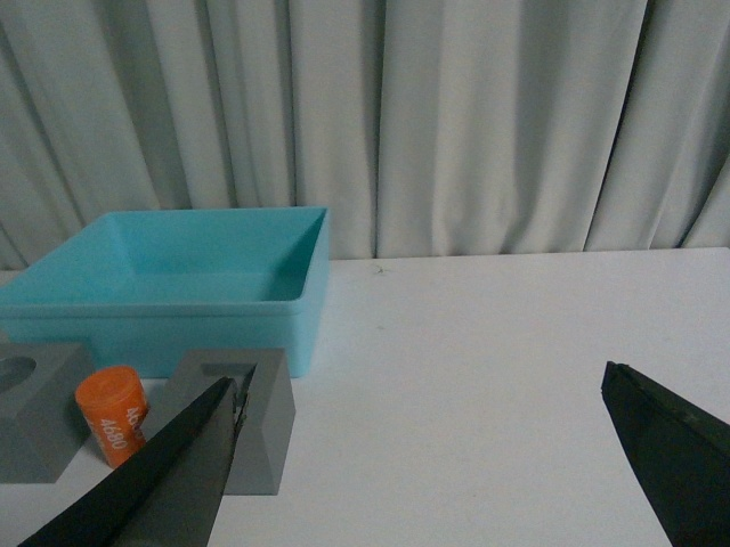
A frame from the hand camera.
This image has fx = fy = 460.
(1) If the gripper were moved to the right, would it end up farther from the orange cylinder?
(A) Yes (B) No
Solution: A
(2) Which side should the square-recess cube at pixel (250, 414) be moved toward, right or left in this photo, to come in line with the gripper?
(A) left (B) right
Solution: B
